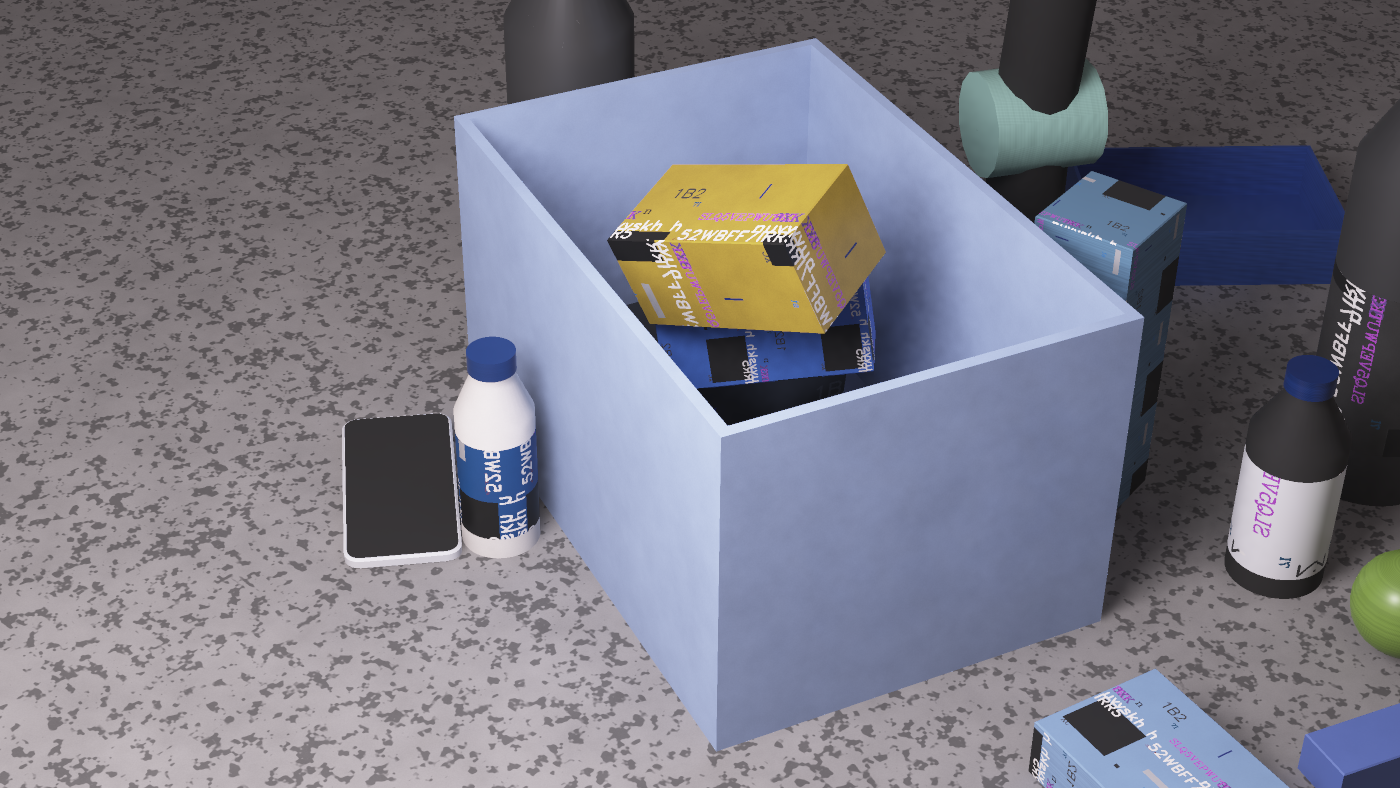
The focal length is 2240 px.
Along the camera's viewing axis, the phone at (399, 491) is 1.4 m out.
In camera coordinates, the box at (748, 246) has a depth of 1.3 m.
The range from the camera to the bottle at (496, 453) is 1.4 m.
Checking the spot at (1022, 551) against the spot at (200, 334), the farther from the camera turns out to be the spot at (200, 334).
